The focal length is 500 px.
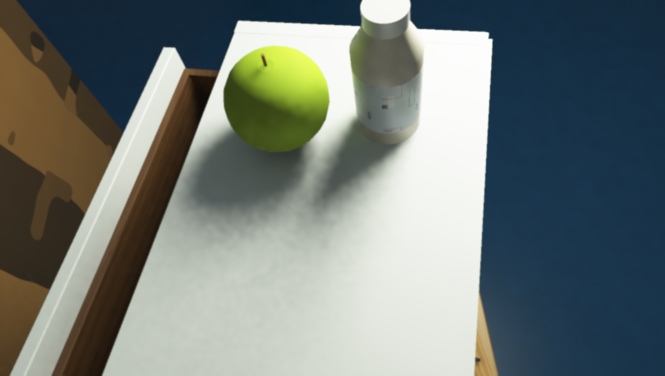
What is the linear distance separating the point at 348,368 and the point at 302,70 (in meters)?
0.201

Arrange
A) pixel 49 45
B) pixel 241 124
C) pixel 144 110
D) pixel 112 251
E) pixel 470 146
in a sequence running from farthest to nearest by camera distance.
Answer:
pixel 49 45
pixel 144 110
pixel 112 251
pixel 470 146
pixel 241 124

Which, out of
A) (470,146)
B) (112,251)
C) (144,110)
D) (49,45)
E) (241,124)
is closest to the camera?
(241,124)

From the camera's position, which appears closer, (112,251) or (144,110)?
(112,251)

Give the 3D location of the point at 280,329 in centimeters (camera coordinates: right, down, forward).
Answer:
(-3.4, 9.3, 33.0)

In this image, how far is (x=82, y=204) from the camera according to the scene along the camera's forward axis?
105.9cm

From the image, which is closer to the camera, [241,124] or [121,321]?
[241,124]

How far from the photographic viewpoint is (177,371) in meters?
0.324

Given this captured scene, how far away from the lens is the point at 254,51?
36.3 centimetres

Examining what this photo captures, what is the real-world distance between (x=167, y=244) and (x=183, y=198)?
3.8cm

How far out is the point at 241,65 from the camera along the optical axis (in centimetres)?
35.5

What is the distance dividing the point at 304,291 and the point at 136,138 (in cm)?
22.4

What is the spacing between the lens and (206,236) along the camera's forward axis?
0.370m

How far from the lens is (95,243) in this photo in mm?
411

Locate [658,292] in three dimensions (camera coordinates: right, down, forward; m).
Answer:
(0.947, 0.304, 1.462)

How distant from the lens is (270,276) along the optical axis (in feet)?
1.145

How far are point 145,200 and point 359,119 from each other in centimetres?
21.7

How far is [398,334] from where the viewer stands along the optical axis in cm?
32.0

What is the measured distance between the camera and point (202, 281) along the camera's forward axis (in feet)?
1.158

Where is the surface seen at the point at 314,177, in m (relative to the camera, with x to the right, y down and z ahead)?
(-0.014, -0.008, 0.385)

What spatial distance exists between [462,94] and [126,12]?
235.4 centimetres

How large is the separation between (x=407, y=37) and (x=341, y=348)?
201 mm
